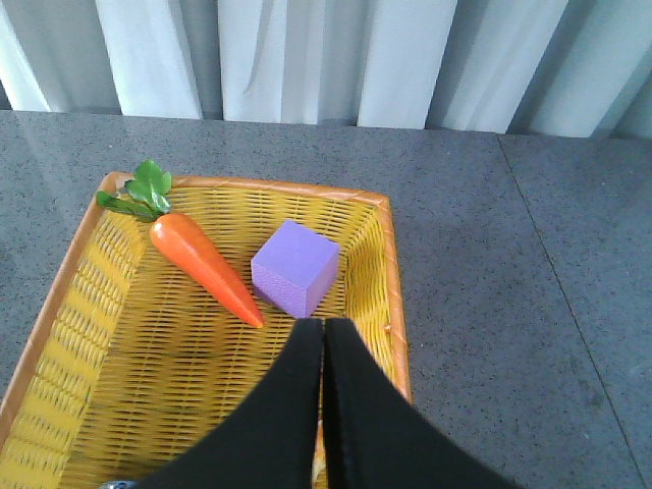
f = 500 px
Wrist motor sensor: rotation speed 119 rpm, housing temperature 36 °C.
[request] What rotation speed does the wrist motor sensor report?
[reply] The wrist motor sensor reports a rotation speed of 119 rpm.
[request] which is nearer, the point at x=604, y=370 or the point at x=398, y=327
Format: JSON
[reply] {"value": "point at x=398, y=327"}
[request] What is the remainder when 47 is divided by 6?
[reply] The remainder is 5.
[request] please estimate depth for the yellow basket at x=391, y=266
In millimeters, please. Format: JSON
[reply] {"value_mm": 463}
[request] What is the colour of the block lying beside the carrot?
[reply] Purple
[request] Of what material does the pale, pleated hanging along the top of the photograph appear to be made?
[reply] It appears to be made of fabric.
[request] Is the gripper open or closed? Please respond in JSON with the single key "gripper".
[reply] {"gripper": "closed"}
